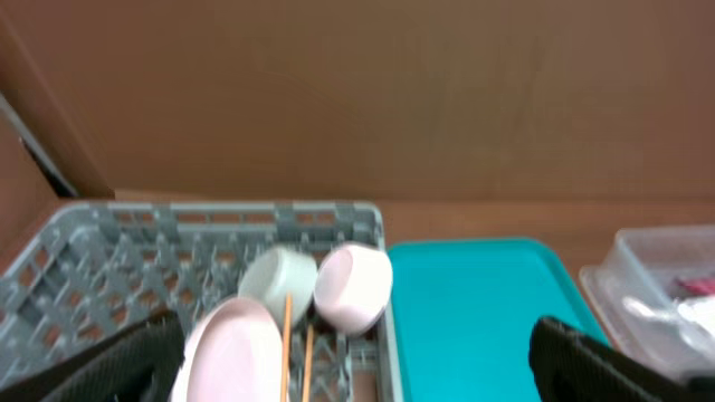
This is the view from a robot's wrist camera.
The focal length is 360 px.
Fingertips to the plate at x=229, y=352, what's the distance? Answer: 312 mm
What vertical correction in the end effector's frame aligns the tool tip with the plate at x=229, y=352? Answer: down 218 mm
